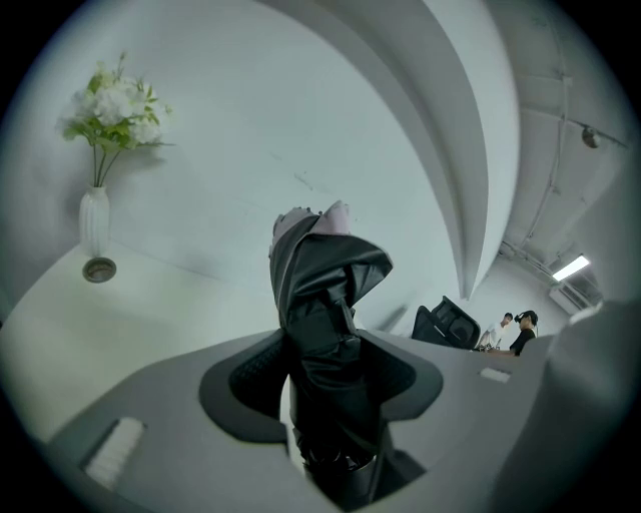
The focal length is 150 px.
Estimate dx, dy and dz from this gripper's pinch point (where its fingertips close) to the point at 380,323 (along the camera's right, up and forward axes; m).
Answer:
(0.353, -0.353, 0.722)

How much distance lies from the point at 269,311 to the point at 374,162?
0.43 metres

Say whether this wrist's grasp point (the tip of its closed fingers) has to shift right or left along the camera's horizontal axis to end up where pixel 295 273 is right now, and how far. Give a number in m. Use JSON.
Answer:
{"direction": "left", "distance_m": 0.024}

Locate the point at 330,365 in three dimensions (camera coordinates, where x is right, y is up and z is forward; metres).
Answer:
(0.006, -0.070, 0.084)

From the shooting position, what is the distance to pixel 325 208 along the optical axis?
0.34 m

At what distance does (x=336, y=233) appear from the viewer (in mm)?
106

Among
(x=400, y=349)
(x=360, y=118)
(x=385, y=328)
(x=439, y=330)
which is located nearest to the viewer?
(x=400, y=349)

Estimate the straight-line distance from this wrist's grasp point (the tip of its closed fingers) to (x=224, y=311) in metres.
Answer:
0.24

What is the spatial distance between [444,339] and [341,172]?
92.0 centimetres

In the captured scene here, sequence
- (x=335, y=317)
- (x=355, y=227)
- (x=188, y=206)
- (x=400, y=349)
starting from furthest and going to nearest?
(x=355, y=227)
(x=188, y=206)
(x=335, y=317)
(x=400, y=349)

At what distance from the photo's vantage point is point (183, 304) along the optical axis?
0.20 m

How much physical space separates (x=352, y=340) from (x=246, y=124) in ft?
1.10

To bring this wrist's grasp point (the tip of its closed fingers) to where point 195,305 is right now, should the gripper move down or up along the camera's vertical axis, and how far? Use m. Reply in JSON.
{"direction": "down", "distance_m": 0.033}

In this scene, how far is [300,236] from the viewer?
10.5 cm

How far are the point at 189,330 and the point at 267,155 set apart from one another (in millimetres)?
321

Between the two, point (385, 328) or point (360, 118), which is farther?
point (385, 328)

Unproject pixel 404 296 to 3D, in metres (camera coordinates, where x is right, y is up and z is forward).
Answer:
(0.483, -0.232, 0.791)

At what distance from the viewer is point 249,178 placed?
0.25 m

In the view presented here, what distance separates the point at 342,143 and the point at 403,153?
20.3 cm

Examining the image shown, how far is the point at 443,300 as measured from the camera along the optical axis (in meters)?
0.71

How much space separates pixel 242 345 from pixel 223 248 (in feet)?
0.90

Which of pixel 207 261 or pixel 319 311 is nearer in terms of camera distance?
pixel 319 311

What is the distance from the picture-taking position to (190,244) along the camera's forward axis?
0.821 ft

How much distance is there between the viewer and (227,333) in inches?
8.47

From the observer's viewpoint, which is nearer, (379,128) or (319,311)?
(319,311)

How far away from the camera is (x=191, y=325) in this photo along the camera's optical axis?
182 mm

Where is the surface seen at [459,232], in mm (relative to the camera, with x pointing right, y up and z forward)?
(912, 151, 780)
